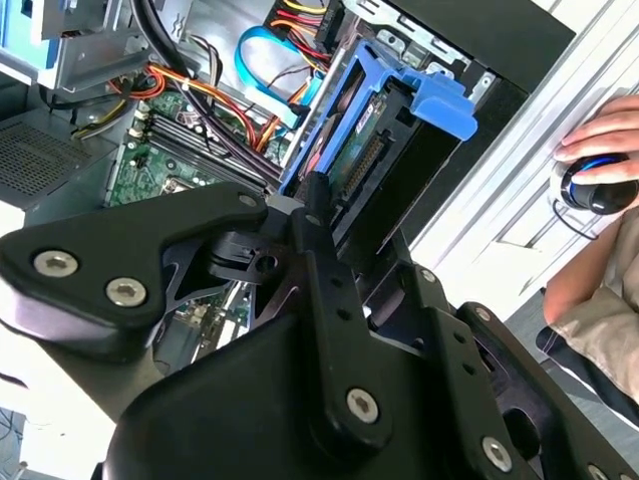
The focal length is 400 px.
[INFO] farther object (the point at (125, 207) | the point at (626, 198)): The point at (626, 198).
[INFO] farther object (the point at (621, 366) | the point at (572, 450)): The point at (621, 366).
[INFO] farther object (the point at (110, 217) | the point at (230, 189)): The point at (230, 189).
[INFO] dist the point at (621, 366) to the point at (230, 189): 55 cm.
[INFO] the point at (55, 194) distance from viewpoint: 33 cm.
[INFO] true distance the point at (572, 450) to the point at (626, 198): 40 cm.
